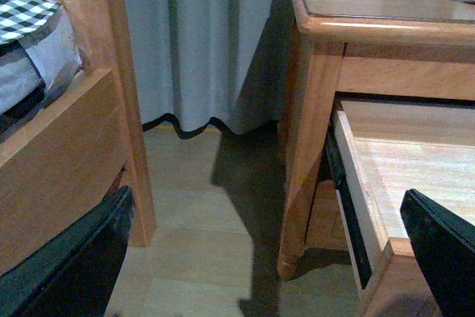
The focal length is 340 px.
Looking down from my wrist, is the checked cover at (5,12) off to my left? Yes.
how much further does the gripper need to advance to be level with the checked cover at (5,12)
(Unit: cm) Roughly 30.3 cm.
